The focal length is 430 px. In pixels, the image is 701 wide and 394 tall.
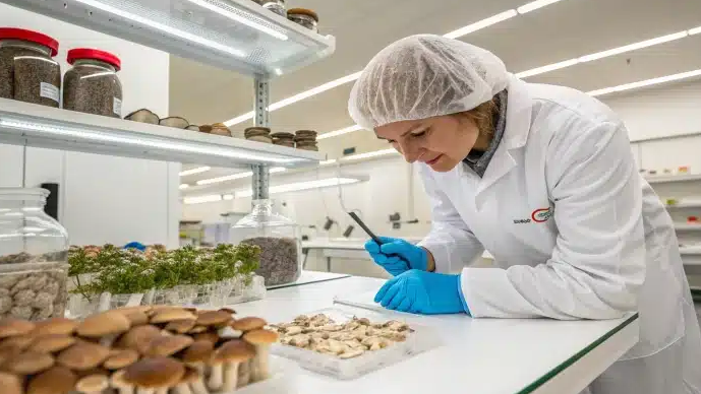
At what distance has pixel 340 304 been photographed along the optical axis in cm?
124

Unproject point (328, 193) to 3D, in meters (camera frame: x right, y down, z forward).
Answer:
(-0.60, -0.10, 11.33)

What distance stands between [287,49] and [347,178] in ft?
12.4

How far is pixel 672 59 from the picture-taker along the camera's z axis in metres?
5.66

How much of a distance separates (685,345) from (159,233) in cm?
266

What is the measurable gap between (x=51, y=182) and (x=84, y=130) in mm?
1285

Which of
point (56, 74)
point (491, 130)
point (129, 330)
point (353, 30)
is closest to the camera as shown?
point (129, 330)

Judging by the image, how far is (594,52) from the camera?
17.5ft

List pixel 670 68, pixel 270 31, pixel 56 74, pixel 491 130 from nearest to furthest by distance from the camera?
1. pixel 56 74
2. pixel 491 130
3. pixel 270 31
4. pixel 670 68

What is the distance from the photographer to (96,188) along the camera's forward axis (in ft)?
7.91

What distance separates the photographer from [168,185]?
2762 mm

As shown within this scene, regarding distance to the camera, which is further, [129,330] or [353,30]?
[353,30]

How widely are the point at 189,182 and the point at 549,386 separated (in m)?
15.9

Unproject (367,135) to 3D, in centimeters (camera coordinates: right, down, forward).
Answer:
(39, -143, 987)

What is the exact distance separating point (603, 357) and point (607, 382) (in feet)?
1.62

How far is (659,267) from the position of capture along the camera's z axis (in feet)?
4.31

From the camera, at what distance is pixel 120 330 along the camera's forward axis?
1.76ft

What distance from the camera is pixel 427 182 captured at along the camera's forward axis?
5.53 ft

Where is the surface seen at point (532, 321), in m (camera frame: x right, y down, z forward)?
(0.45, 0.31, 1.08)

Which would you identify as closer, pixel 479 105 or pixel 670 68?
pixel 479 105

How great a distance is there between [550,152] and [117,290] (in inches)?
45.9

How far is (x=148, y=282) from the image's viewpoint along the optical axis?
1.04 m

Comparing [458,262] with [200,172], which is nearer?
[458,262]
